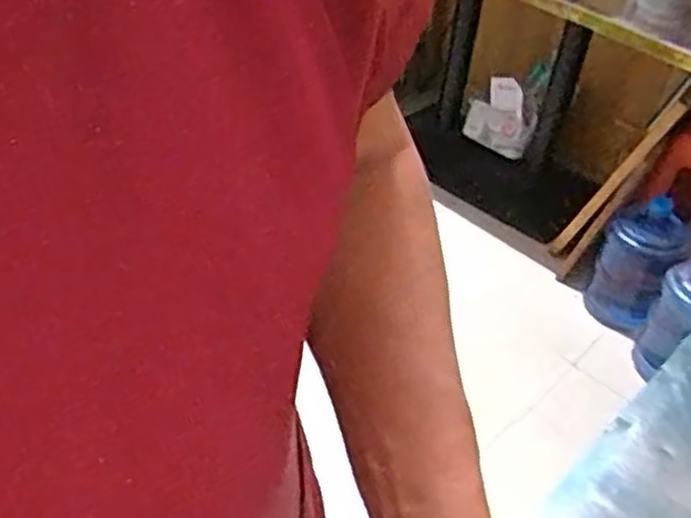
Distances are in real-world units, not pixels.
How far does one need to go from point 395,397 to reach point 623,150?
6.551ft

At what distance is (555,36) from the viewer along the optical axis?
7.159 feet

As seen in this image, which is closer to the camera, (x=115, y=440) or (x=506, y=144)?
(x=115, y=440)

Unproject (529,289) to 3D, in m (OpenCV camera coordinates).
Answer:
(0.515, 0.085, 2.121)

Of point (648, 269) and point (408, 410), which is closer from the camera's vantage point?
point (408, 410)

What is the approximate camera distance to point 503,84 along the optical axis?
2.243 meters

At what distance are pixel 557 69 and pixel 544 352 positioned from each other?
83.4cm

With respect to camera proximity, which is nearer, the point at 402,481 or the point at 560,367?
the point at 402,481

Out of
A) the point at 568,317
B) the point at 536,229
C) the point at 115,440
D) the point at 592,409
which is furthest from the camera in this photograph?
the point at 536,229

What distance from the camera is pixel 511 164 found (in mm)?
2305

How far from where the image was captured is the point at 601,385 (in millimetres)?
1782

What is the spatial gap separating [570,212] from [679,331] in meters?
0.587

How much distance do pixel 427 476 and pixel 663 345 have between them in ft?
5.047

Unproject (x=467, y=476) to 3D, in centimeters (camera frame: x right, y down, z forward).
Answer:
(5.8, 10.4, 36.2)

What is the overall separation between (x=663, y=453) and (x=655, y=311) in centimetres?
113.0

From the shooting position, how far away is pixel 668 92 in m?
2.047

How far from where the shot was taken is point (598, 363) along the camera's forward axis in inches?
72.75

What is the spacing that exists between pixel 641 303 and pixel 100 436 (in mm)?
1784

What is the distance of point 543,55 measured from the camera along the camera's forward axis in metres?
2.227

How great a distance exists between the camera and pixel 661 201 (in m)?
1.825

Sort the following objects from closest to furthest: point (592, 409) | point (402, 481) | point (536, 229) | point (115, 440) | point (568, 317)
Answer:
point (115, 440)
point (402, 481)
point (592, 409)
point (568, 317)
point (536, 229)

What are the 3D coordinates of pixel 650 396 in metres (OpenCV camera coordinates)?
(0.315, 0.141, 0.778)

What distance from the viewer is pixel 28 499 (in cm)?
22.5
